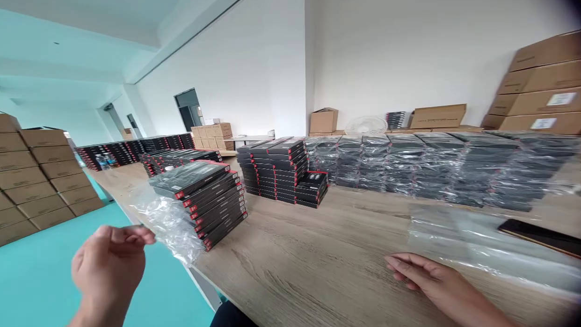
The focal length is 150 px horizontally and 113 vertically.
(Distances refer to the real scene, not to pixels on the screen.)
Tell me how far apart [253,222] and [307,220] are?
17.7cm

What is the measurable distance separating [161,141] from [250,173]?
5.186ft

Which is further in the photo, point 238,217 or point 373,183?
point 373,183

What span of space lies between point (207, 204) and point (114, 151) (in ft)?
6.54

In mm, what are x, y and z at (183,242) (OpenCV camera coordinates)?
(-241, 242, 292)

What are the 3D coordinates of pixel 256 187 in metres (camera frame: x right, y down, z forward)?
(-0.149, 0.138, 0.640)

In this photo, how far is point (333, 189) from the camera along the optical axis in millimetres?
729

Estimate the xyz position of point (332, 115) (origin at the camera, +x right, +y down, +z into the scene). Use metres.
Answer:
(0.537, -0.889, 2.320)

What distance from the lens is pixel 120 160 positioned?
1.28 meters

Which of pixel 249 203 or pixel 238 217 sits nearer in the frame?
pixel 238 217

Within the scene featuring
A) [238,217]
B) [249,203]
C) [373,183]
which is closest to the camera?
[238,217]

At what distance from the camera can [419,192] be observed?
2.236ft

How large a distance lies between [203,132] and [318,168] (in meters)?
3.73

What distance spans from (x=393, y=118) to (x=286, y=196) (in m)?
2.33

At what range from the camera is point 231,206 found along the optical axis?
41.7 cm

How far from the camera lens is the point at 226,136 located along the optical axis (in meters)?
3.48

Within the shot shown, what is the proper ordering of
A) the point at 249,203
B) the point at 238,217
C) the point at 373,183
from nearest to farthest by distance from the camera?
the point at 238,217 < the point at 249,203 < the point at 373,183

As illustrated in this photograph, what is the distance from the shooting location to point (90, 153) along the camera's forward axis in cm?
100.1

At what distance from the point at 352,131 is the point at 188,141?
1.96 m

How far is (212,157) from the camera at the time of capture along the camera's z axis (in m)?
0.70

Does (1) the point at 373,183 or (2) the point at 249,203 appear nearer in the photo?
(2) the point at 249,203

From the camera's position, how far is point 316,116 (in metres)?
2.36

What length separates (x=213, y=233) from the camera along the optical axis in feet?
1.20
